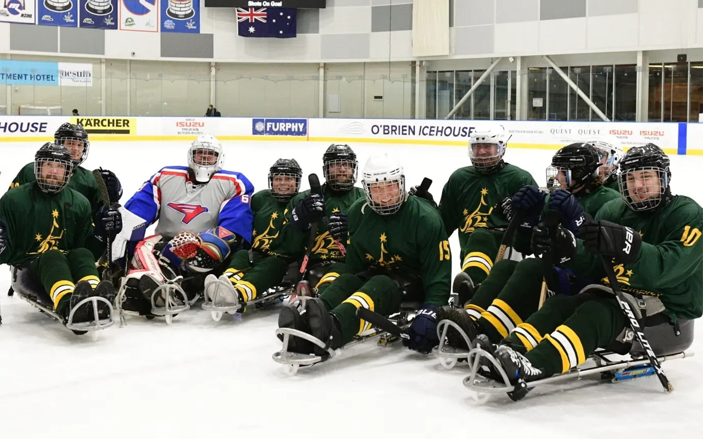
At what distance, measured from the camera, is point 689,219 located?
121 inches

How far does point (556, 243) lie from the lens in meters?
3.11

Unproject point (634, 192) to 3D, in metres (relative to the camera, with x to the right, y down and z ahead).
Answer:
(1.08, -0.10, 3.18)

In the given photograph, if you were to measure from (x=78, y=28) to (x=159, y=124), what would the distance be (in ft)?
21.4

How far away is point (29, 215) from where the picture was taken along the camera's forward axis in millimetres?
4246

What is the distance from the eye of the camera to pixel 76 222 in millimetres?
4391

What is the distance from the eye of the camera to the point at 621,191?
10.7 feet

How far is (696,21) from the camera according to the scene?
734 inches

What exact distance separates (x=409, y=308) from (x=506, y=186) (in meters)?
0.95

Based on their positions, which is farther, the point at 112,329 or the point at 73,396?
the point at 112,329

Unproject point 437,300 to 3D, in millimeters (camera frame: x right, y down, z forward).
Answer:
(391, 366, 3781)

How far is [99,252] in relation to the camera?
183 inches

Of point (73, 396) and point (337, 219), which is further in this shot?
point (337, 219)

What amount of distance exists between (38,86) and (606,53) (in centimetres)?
1474

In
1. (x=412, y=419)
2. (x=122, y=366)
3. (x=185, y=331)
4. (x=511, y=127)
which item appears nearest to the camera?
(x=412, y=419)

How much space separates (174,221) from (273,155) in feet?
32.8

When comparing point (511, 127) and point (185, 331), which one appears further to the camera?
point (511, 127)

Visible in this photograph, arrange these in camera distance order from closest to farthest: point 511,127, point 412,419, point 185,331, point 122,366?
point 412,419 < point 122,366 < point 185,331 < point 511,127

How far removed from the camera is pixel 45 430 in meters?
2.83

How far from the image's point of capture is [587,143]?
3.91 meters

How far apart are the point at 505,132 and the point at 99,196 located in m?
2.48

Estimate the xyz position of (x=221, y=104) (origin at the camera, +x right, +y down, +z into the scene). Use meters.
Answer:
(-3.93, -3.46, 25.14)

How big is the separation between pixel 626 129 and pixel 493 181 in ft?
37.6
